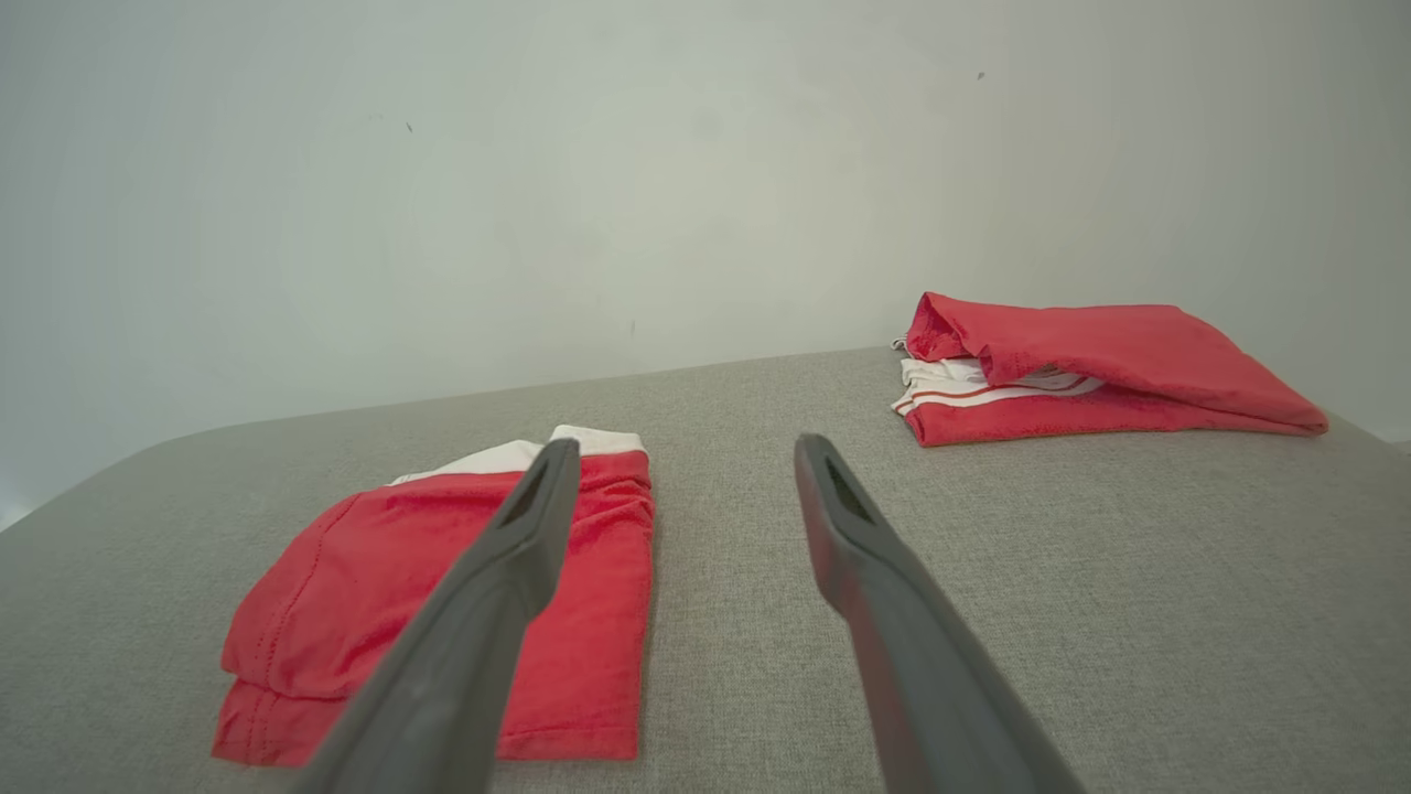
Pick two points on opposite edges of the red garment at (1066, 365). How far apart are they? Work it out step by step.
Real size ≈ 21.8 cm
Endpoints: (904, 370), (1253, 360)
Size in pixels = √((1253 - 904)² + (370 - 360)²) = 349 px
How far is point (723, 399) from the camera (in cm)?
41.1
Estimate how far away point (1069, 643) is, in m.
0.204
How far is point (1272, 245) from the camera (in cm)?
54.3
